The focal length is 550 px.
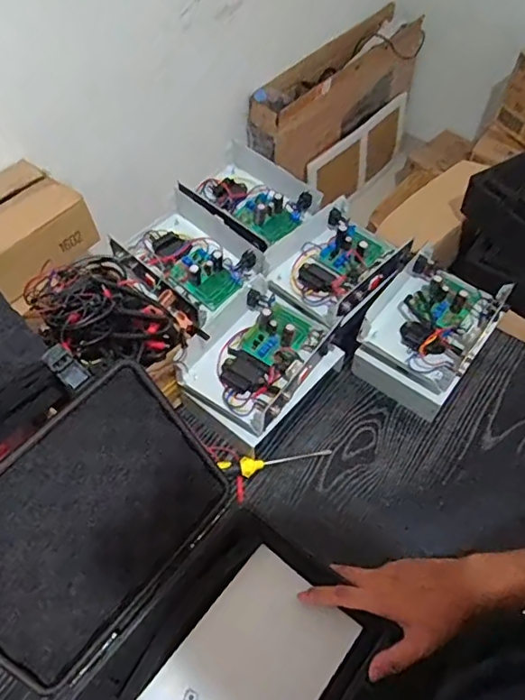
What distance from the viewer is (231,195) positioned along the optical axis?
951 mm

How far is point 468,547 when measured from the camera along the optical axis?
707 millimetres

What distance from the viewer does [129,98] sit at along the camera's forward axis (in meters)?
1.854

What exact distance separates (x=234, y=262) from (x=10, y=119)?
1.460m

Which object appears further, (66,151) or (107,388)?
(66,151)

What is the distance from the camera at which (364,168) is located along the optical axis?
219.0 centimetres

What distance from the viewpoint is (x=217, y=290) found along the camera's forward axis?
87.1cm

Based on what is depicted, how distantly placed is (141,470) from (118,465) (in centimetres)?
2.6

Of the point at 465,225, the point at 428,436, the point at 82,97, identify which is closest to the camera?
the point at 428,436

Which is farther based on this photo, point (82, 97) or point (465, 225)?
point (82, 97)

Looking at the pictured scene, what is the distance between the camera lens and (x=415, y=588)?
1.800 feet

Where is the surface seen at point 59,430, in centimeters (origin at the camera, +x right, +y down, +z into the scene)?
(-19.5, 7.8, 52.9)

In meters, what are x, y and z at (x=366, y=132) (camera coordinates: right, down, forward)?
(0.395, -0.825, 2.081)

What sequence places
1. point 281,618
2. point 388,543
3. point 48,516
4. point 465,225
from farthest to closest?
1. point 465,225
2. point 388,543
3. point 281,618
4. point 48,516

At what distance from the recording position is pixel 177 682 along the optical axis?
1.860ft

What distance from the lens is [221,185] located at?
960 millimetres

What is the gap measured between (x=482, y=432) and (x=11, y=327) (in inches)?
25.91

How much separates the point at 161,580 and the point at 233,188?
2.147 ft

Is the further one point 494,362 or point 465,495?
point 494,362

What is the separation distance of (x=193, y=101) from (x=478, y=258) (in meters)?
1.221

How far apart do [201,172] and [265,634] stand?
1.774 meters

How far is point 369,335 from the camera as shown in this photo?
31.01 inches

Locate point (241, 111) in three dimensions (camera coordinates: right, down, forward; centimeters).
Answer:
(-6.9, -77.8, 179.2)
